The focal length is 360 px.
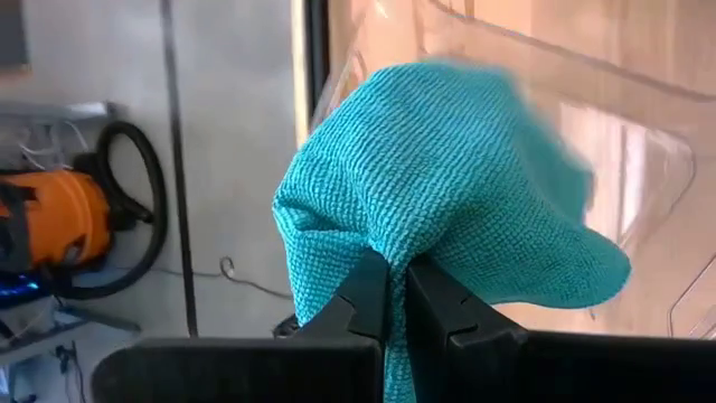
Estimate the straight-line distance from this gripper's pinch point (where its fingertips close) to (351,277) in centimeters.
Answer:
2.9

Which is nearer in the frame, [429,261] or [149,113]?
[429,261]

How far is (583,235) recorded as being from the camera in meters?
0.121

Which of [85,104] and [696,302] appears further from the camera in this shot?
[85,104]

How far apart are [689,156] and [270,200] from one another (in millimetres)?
1404

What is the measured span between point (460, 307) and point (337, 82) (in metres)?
0.333

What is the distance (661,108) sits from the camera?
258 millimetres

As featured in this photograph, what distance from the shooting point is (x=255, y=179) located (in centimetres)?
153.7

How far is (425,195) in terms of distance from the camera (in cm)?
9.7

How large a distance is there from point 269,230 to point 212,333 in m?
0.671

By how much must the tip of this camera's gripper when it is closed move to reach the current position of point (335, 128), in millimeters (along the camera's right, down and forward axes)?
(-18, -43, 2)

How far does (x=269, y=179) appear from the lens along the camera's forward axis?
4.945 feet

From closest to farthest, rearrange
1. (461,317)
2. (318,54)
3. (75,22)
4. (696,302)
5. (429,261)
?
(461,317)
(429,261)
(696,302)
(318,54)
(75,22)

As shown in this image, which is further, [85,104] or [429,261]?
[85,104]

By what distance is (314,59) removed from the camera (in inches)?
14.38

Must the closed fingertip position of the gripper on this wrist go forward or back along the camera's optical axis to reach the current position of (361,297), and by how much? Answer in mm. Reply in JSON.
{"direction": "back", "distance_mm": 37}

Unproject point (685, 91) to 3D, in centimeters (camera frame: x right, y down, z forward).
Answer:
(22.8, -7.9, 25.1)

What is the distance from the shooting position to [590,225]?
0.945 feet

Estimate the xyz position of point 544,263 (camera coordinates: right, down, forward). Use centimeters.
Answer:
(5.8, 1.9, 11.3)

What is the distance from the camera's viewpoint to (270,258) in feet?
5.106

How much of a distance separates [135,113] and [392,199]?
6.980ft

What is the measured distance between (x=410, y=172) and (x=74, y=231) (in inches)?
86.02

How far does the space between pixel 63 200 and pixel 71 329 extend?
82.4cm

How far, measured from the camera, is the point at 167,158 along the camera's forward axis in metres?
1.761

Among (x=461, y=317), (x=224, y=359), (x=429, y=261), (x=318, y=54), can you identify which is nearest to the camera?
(x=224, y=359)

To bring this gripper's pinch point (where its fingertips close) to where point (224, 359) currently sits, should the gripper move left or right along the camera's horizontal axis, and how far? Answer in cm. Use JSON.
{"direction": "left", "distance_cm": 2.3}

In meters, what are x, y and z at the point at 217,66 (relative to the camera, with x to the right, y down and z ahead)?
(-0.615, -0.594, 1.553)
